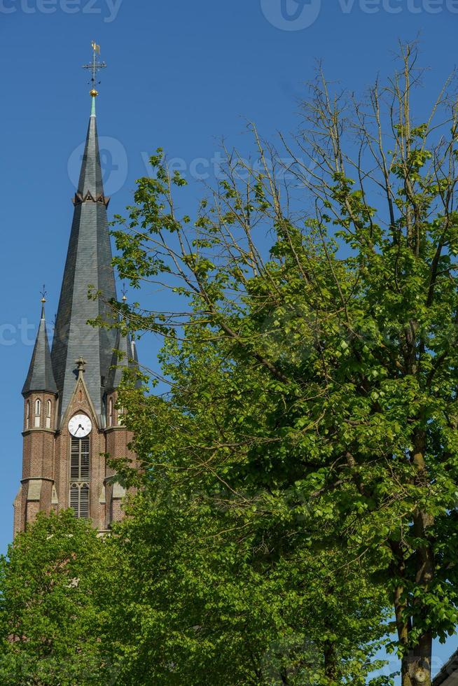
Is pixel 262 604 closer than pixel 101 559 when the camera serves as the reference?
Yes

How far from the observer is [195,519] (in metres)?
19.1

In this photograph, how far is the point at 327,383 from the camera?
15.5 meters

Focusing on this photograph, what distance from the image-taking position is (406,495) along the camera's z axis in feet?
47.9

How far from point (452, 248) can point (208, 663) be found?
10373 millimetres

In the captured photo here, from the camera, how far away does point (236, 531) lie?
17.4 meters

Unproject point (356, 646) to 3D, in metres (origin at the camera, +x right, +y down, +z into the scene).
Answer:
(2.73, 6.52, 23.77)

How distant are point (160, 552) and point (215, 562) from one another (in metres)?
3.00

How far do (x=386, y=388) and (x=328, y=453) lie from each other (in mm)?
1228

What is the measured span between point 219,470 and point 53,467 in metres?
65.6

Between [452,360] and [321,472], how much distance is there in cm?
246

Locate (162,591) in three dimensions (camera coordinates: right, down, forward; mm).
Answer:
(-1493, 5542, 24703)

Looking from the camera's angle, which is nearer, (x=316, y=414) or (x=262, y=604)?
(x=316, y=414)

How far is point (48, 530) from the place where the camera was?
53.2 meters

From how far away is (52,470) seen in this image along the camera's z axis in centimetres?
7969

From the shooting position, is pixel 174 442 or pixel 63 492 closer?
pixel 174 442

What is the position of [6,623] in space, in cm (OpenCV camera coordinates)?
(-937, 1182, 4666)

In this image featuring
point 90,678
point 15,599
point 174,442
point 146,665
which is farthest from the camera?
point 15,599

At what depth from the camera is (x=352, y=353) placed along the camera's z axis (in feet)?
51.5

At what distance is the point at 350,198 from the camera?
1702 cm

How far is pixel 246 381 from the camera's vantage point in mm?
16719

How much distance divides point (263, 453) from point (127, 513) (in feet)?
58.4

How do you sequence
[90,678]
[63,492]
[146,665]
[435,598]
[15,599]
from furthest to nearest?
1. [63,492]
2. [15,599]
3. [90,678]
4. [146,665]
5. [435,598]
